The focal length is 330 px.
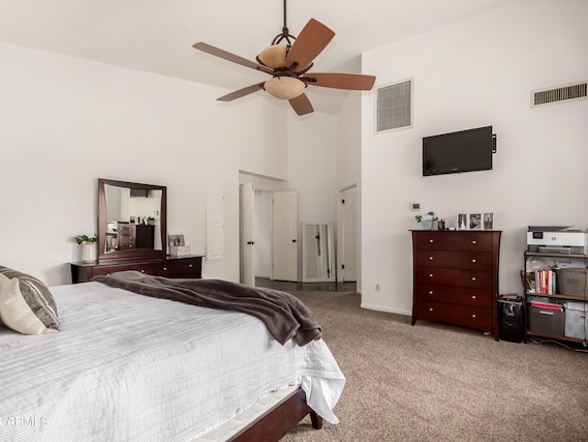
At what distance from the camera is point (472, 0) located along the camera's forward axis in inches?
140

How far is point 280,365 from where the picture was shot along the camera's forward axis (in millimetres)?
1707

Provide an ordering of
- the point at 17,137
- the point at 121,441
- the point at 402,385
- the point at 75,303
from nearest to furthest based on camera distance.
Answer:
the point at 121,441
the point at 75,303
the point at 402,385
the point at 17,137

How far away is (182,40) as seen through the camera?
4.10 m

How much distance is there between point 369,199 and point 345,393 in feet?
9.76

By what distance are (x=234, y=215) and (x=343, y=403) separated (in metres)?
4.29

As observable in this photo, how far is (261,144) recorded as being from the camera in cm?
659

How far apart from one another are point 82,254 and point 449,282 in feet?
14.6

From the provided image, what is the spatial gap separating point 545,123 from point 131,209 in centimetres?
516

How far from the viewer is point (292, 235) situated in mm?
7333

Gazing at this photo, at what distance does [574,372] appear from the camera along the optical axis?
2650 millimetres

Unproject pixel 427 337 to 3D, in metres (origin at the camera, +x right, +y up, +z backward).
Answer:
(1.44, -1.26, -3.51)

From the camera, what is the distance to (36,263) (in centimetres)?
385

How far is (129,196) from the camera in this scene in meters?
4.60

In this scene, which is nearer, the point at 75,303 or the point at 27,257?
the point at 75,303

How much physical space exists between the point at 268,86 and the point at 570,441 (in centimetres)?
299

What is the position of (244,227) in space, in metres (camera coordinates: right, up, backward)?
(-0.96, -0.12, -6.48)

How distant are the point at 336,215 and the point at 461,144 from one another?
381cm

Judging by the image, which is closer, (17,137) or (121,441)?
(121,441)

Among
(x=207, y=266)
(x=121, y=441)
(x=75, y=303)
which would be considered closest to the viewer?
(x=121, y=441)

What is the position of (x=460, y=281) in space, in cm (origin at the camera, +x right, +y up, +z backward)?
(188, -68, -367)

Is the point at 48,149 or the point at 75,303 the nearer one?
the point at 75,303

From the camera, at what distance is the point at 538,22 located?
3.52m
